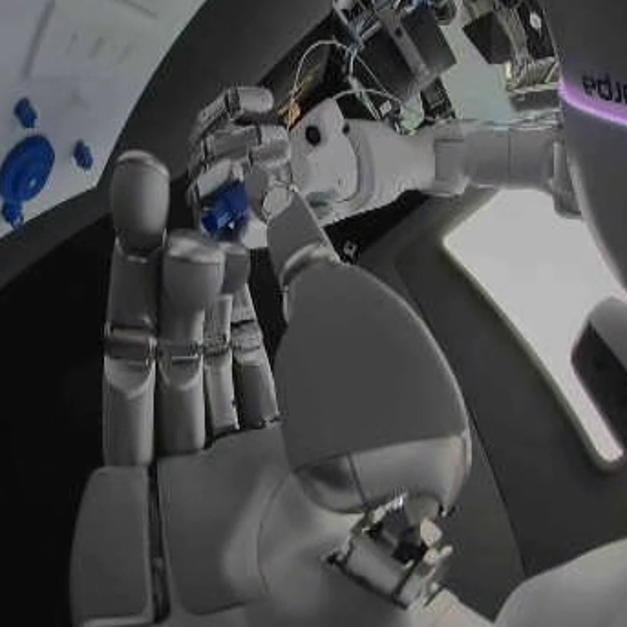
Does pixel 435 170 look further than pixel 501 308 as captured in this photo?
No

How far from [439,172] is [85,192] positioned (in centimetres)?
55.2

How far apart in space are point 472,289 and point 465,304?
0.125 m

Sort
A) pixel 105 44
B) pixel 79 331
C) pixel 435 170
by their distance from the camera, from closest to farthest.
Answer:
1. pixel 105 44
2. pixel 435 170
3. pixel 79 331

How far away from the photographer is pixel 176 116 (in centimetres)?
32.8

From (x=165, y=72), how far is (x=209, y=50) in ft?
0.270

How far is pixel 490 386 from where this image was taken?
1389 mm

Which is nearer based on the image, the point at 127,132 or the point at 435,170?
the point at 127,132

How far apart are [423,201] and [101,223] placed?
3065 millimetres

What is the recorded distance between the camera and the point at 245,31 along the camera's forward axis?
275 millimetres

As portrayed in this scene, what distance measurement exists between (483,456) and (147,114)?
1.863m

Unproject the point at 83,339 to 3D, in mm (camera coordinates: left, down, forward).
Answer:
(574, 69, 444)

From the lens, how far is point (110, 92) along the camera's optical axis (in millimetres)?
148

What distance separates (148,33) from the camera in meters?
0.130

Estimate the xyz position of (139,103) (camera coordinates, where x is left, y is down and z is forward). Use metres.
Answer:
(0.215, -0.211, 0.210)

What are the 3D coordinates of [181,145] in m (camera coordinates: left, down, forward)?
(0.304, -0.315, 0.464)

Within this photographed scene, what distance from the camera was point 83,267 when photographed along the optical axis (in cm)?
49.3

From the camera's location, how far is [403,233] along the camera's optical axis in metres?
2.690

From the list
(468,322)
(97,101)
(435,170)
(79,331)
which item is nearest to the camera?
(97,101)

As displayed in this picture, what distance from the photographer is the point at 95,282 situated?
0.525 metres

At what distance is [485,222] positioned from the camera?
1910 millimetres

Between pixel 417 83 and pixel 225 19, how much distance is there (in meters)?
1.116

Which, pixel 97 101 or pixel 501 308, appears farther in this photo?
pixel 501 308
